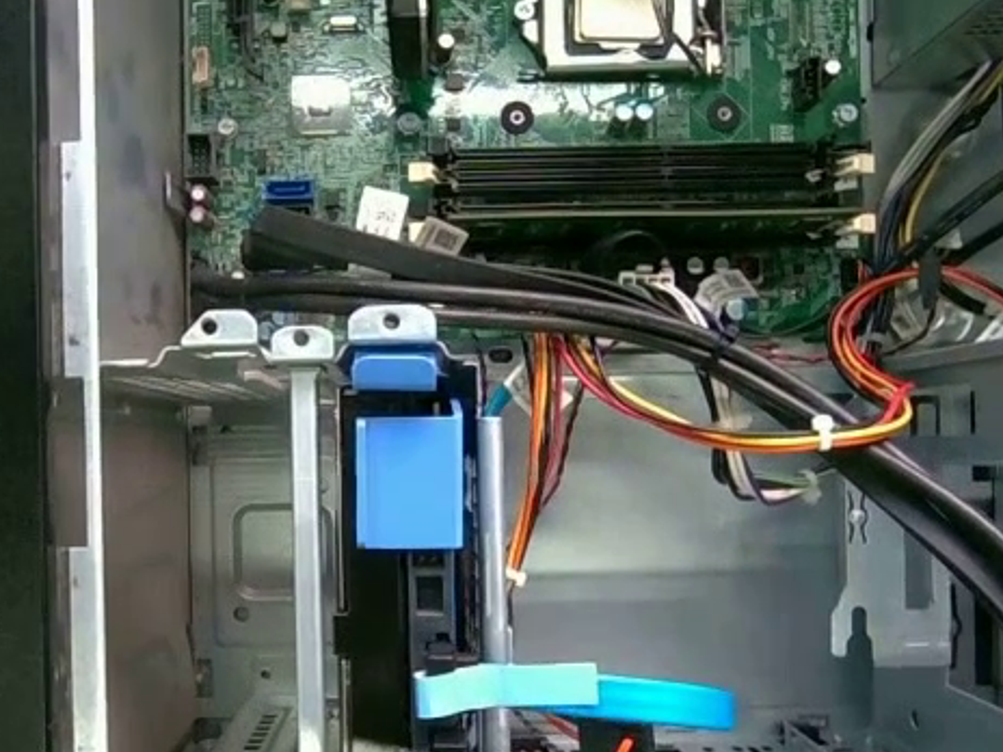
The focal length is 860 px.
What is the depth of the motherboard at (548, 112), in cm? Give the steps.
Physical size ≈ 24.2 cm
Edges: (189, 112), (861, 112)
Size in pixels = 861 - 189 = 672 px
Depth = focal length * physical size / size in pixels = 860 * 24.2 / 672 = 31.0 cm
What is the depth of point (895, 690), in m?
0.30
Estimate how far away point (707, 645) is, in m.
0.32
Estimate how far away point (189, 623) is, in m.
0.31
